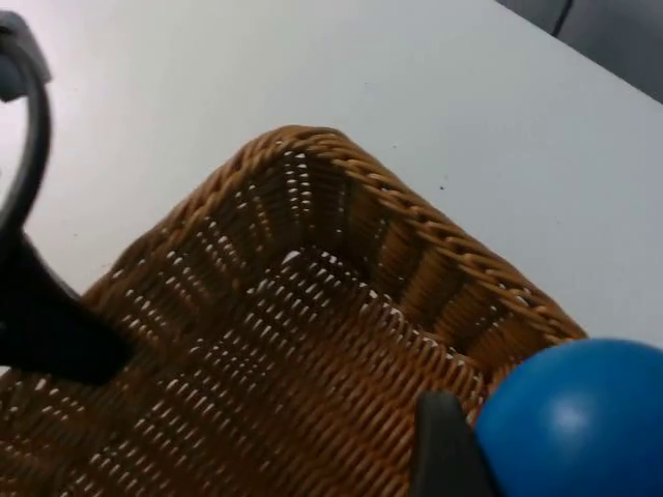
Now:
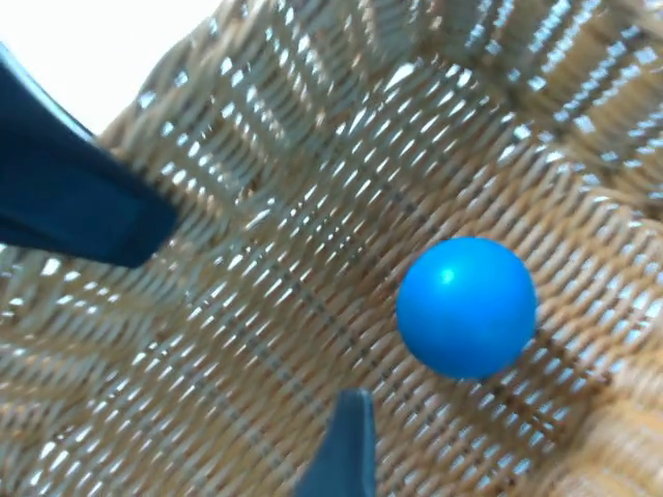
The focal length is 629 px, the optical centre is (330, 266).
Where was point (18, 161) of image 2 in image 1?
[35, 314]
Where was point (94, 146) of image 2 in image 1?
[83, 303]
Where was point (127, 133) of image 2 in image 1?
[103, 296]
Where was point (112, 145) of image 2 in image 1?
[92, 304]
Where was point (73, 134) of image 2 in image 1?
[71, 297]
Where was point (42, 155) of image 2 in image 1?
[51, 311]
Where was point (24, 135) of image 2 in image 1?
[41, 298]
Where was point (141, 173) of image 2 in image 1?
[109, 322]
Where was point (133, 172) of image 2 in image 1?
[104, 321]
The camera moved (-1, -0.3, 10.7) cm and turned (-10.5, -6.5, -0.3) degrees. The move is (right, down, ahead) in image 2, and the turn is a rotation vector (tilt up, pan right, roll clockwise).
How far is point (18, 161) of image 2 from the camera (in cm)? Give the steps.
Same point in image 1: (35, 314)
Lens distortion: small
Corrected for the turn = (35, 314) rotated by (10.5, 6.5, 0.3) degrees = (117, 197)
Shift in x = 117 − 18 = 99 px
Pixels from centre = 117 − 330 = -213 px
Depth = (focal length × move right − pixels from centre × move ahead) ÷ shift = (629 × (-1) − (-213) × 10.7) ÷ 99 = (-629 − (-2279.1)) ÷ 99 = 1650.1 ÷ 99 = 16.7 cm
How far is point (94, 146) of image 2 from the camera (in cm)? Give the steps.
Same point in image 1: (83, 303)
Lens distortion: small
Corrected for the turn = (83, 303) rotated by (10.5, 6.5, 0.3) degrees = (161, 187)
Shift in x = 161 − 94 = 67 px
Pixels from centre = 161 − 330 = -169 px
Depth = (focal length × move right − pixels from centre × move ahead) ÷ shift = (629 × (-1) − (-169) × 10.7) ÷ 67 = (-629 − (-1808.3)) ÷ 67 = 1179.3 ÷ 67 = 17.6 cm
